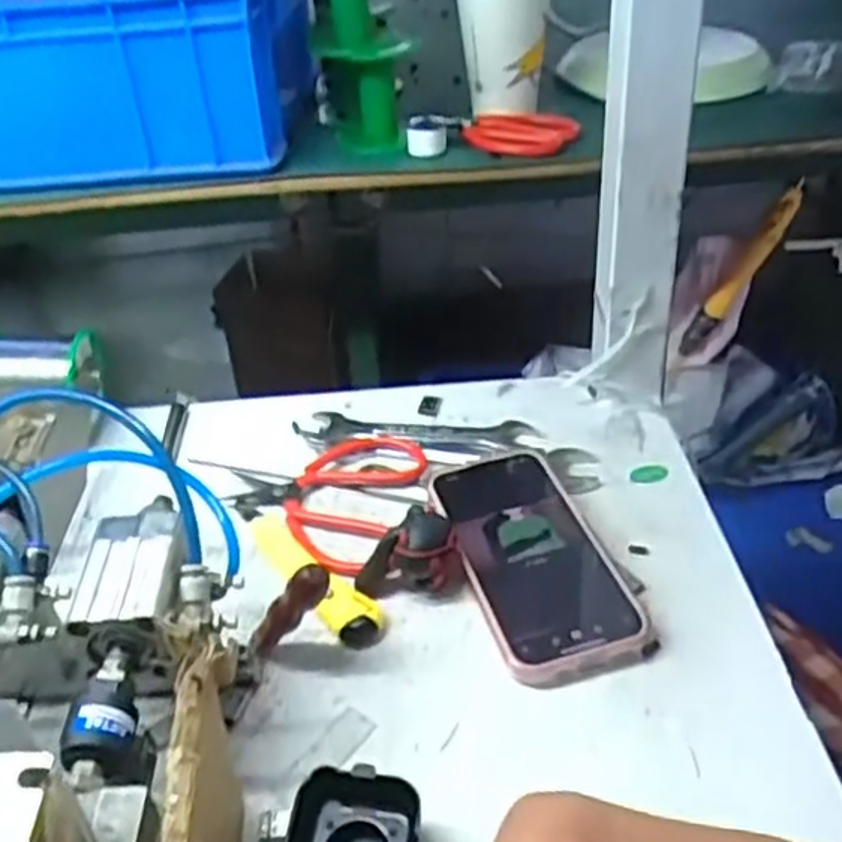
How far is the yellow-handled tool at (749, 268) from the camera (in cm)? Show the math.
Edge pixels: (804, 183), (681, 357)
Physical size across the view: about 20.1 cm
Size in pixels = sqrt((804 - 681)^2 + (357 - 183)^2) = 213 px
Focal length: about 880 px
Distance from the camera = focal length * physical size / size in pixels = 880 * 20.1 / 213 = 83.0 cm
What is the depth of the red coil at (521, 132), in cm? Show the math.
Edge pixels: (462, 135), (579, 135)
Physical size across the view: about 8.9 cm
Size in pixels = 579 - 462 = 117 px
Distance from the camera = focal length * physical size / size in pixels = 880 * 8.9 / 117 = 66.9 cm
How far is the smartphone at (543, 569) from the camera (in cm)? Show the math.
Edge pixels: (495, 456), (592, 673)
Physical size across the view: about 13.3 cm
Size in pixels = sqrt((592 - 495)^2 + (673 - 456)^2) = 238 px
Distance from the camera = focal length * physical size / size in pixels = 880 * 13.3 / 238 = 49.2 cm
